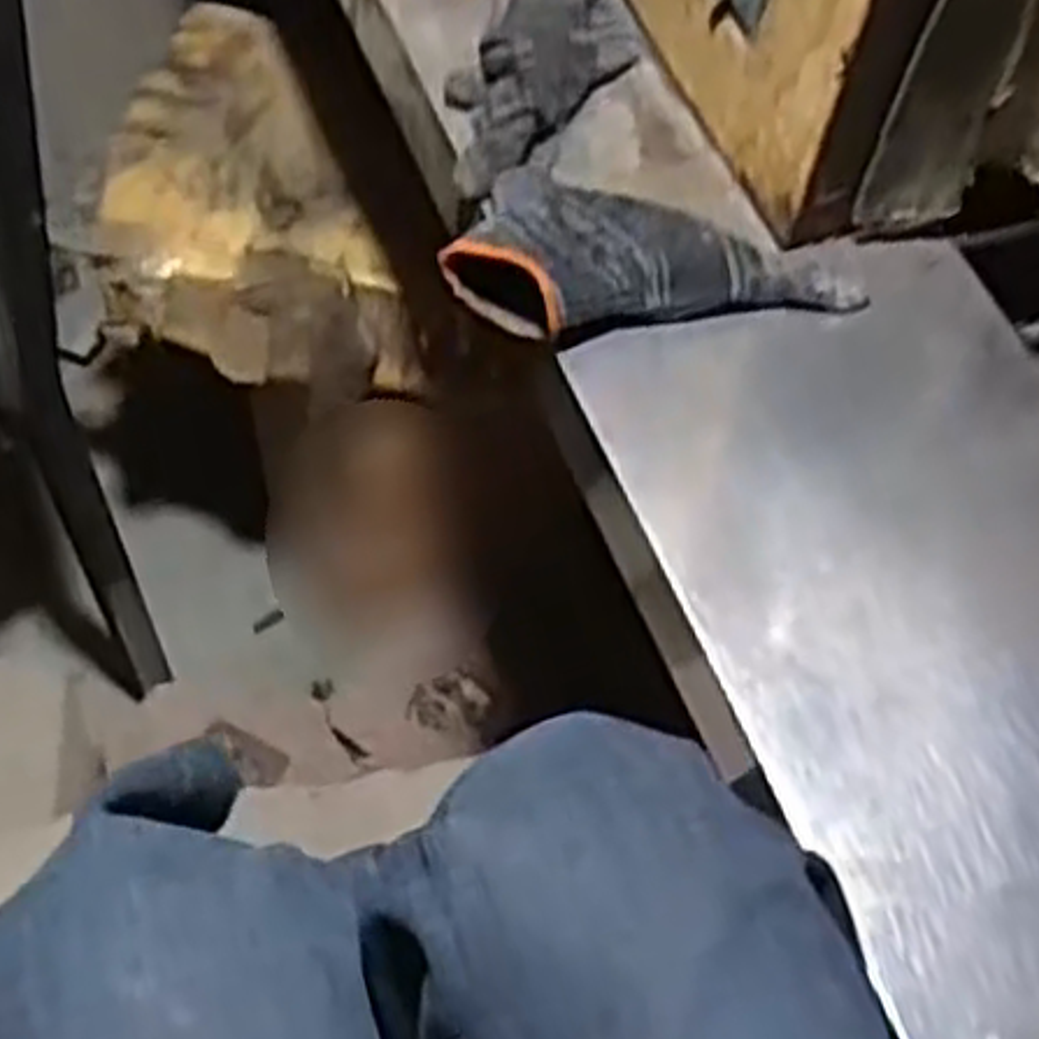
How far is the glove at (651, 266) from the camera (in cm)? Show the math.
Edge pixels: (481, 200), (860, 310)
Real span: about 18.2 cm
Span in pixels = sqrt((860 - 481)^2 + (310 - 200)^2) = 395 px
Focal length: about 1480 px
Distance from the camera = focal length * real span / span in pixels = 1480 * 18.2 / 395 = 68.2 cm
